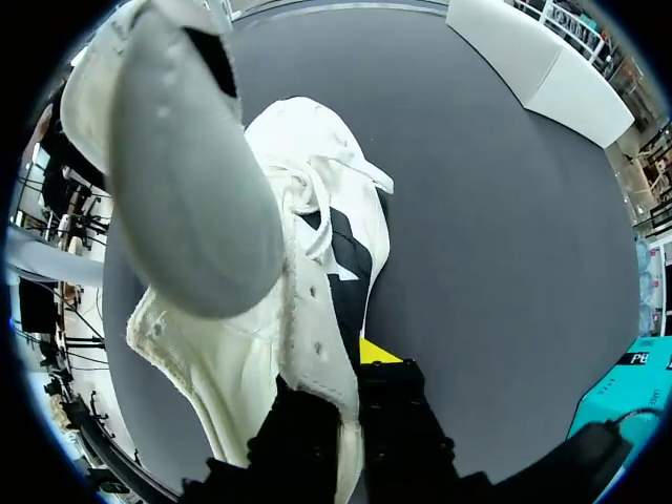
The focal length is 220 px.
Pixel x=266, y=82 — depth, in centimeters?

Close to 21.8 centimeters.

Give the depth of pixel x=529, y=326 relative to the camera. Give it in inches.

5.6 inches.

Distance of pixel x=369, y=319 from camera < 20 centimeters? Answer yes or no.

yes

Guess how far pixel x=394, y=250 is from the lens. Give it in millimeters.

About 163 millimeters from the camera.

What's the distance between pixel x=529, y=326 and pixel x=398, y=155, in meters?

Around 0.196 meters.

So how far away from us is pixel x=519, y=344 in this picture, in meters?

It's 0.141 meters away.

